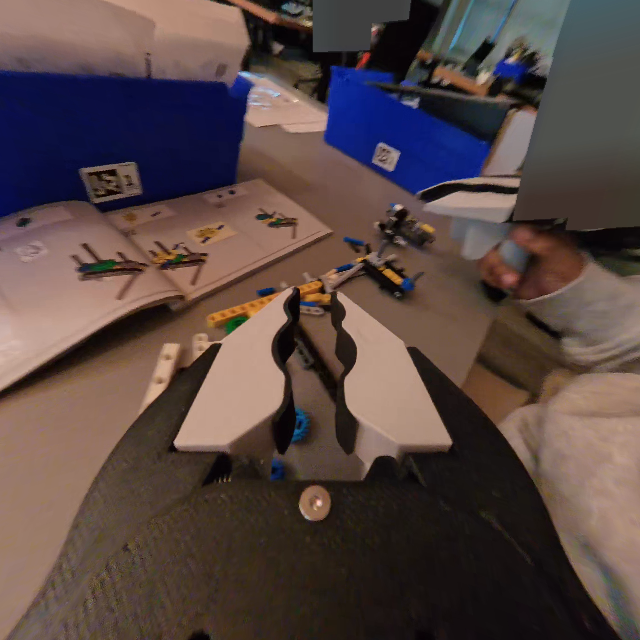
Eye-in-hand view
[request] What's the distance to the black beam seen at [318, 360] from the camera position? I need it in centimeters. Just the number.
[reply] 19.9
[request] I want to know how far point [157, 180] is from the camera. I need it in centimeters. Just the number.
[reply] 25.5
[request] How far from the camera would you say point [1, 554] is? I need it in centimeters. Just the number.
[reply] 10.9
